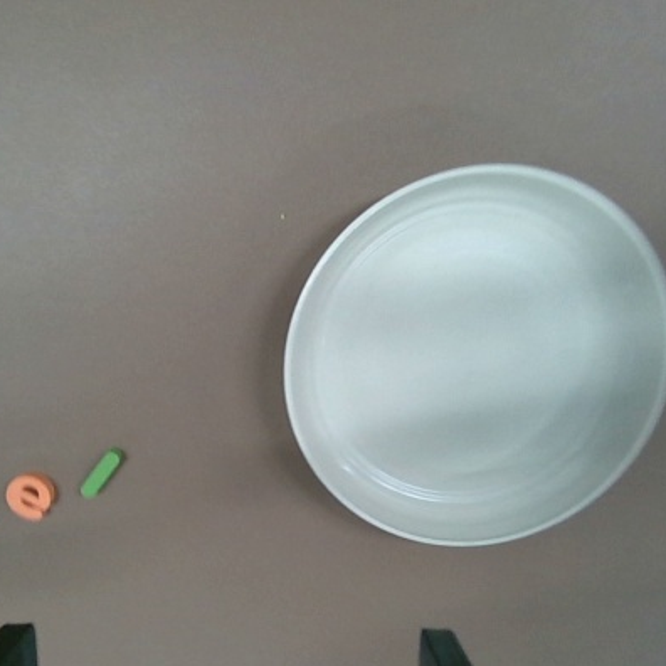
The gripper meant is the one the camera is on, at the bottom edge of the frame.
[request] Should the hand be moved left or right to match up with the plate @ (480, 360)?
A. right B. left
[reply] A. right
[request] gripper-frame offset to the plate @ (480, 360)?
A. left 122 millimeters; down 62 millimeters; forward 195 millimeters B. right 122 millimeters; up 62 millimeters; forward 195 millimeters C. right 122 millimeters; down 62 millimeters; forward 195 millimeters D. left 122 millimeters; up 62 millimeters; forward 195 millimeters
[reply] B. right 122 millimeters; up 62 millimeters; forward 195 millimeters
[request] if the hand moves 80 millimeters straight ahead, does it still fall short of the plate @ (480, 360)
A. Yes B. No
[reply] A. Yes
